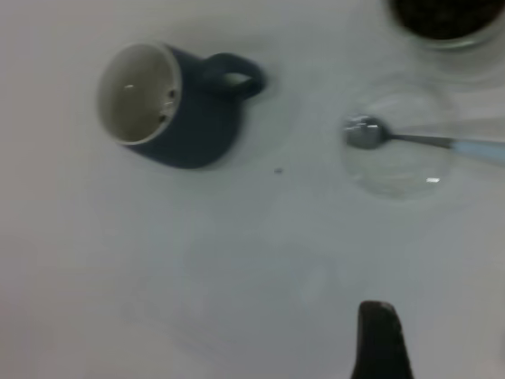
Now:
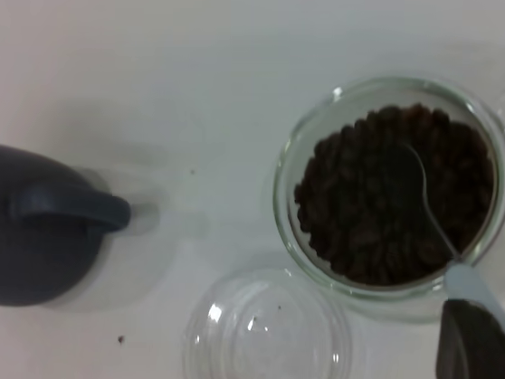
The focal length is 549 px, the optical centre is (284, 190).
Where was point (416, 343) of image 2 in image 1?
[499, 92]
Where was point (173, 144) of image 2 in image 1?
[275, 28]
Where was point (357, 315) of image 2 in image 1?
[452, 91]
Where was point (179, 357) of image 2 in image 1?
[328, 165]
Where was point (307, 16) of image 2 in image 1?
out of view
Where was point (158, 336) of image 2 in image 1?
[307, 158]
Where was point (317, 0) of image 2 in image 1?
out of view
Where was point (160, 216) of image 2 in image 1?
[281, 81]
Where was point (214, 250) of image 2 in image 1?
[332, 88]
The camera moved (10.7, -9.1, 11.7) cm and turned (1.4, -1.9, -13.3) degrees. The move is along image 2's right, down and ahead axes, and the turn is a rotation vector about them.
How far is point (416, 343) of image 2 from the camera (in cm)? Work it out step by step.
Same point in image 1: (499, 92)
Lens distortion: small
Without the rotation = (499, 92) rotated by (-1.4, 1.9, 13.3) degrees = (535, 159)
Parallax in y = 159 − 343 = -184 px
Pixels from centre = 159 − 190 = -31 px
Depth = (focal length × move down − pixels from centre × move ahead) ÷ parallax = (549 × (-9.1) − (-31) × 11.7) ÷ (-184) = (-4995.9 − (-362.7)) ÷ (-184) = -4633.2 ÷ (-184) = 25.2 cm
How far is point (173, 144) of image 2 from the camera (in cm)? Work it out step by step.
Same point in image 1: (275, 28)
Lens distortion: small
Without the rotation = (275, 28) rotated by (-1.4, 1.9, 13.3) degrees = (329, 47)
Parallax in x = 329 − 173 = 156 px
Pixels from centre = 329 − 284 = 45 px
Depth = (focal length × move right − pixels from centre × move ahead) ÷ parallax = (549 × 10.7 − 45 × 11.7) ÷ 156 = (5874.3 − 526.5) ÷ 156 = 5347.8 ÷ 156 = 34.3 cm
